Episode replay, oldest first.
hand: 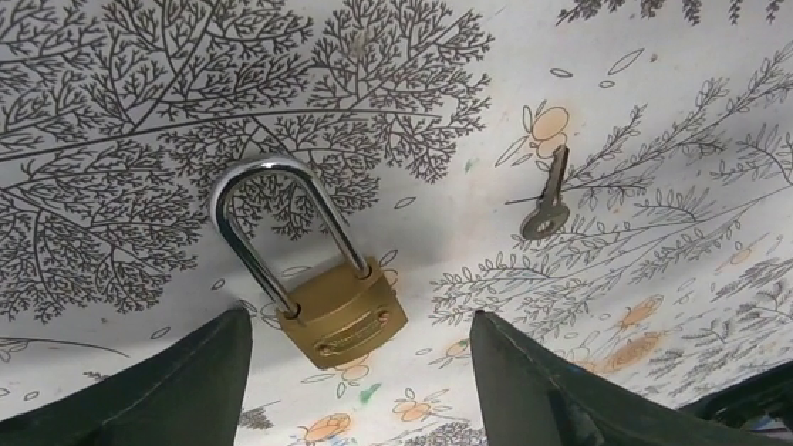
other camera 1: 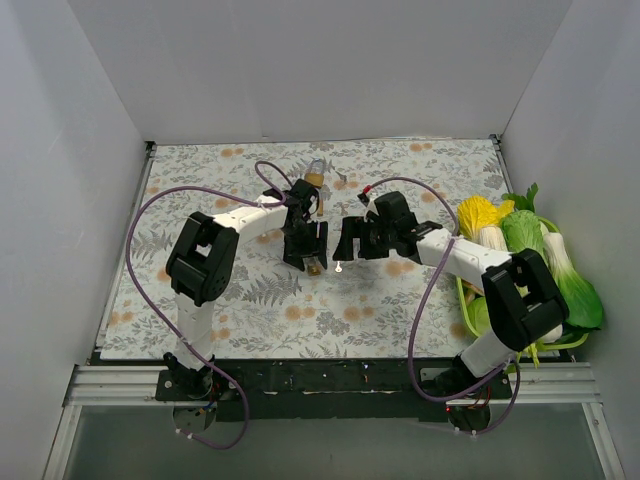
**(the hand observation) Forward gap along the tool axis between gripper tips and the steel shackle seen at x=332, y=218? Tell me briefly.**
About 1.0 centimetres, forward only.

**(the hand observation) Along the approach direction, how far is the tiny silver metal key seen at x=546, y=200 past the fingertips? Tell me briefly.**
3.1 centimetres from the fingertips.

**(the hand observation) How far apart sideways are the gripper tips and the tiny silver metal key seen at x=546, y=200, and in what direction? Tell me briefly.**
5.3 centimetres to the right, approximately.

